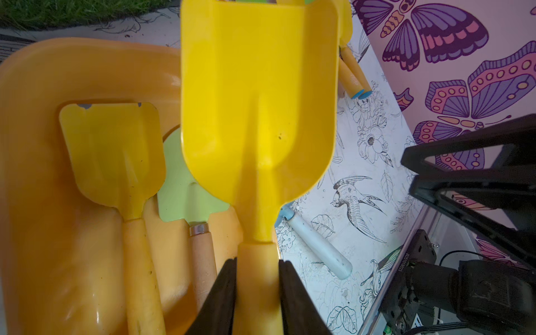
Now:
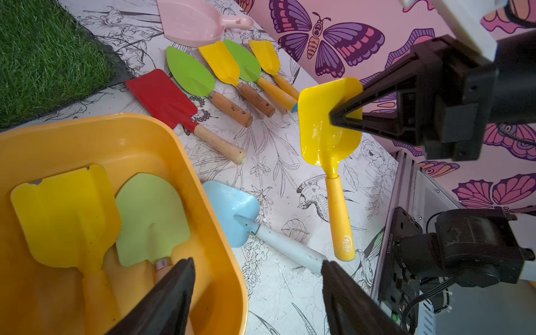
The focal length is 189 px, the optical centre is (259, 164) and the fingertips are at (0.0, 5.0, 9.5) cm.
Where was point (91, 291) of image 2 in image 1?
[131, 238]
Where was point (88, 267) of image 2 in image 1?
[129, 212]
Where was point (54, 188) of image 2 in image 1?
[103, 117]
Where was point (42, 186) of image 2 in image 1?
[91, 111]
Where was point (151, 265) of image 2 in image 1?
[187, 225]
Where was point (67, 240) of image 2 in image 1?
[110, 177]
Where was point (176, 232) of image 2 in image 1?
[216, 198]
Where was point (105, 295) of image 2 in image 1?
[144, 246]
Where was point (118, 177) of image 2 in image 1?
[168, 122]
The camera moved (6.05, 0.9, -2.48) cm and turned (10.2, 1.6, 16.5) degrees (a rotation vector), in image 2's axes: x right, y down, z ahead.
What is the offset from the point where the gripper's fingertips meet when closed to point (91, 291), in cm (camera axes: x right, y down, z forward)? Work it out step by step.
Same point in image 1: (131, 238)
Lens distortion: small
With the camera's turn undone = (131, 238) rotated by (-10.2, -1.6, -16.5) degrees = (143, 322)
Shift in x = 143 − 91 = 52 px
Pixels from centre = 143 − 259 = -116 px
Depth = (focal length × move right − pixels from centre × move ahead) / shift = (189 × 6.05 − (-116) × (-2.48)) / 52 = (1143.45 − 287.68) / 52 = 855.77 / 52 = 16.5 cm
Right of the camera ≈ -14.7 cm
Down from the camera ≈ 10.5 cm
From the fingertips = (right, down, depth) − fingertips = (-14.7, 10.5, 16.5) − (0.0, 5.0, 9.5) = (-14.7, 5.5, 7.0) cm
Would closing now pinch that exact spot? no
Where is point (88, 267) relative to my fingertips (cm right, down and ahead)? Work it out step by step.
Same point in image 1: (129, 212)
Lens distortion: small
With the camera's turn undone = (129, 212) rotated by (-10.2, -1.6, -16.5) degrees = (136, 292)
Shift in x = 136 − 88 = 48 px
Pixels from centre = 136 − 259 = -123 px
Depth = (focal length × move right − pixels from centre × move ahead) / shift = (189 × 6.05 − (-123) × (-2.48)) / 48 = (1143.45 − 305.04) / 48 = 838.41 / 48 = 17.5 cm
Right of the camera ≈ -15.9 cm
Down from the camera ≈ 9.0 cm
From the fingertips = (right, down, depth) − fingertips = (-15.9, 9.0, 17.5) − (0.0, 5.0, 9.5) = (-15.9, 4.0, 8.0) cm
Would closing now pinch that exact spot? no
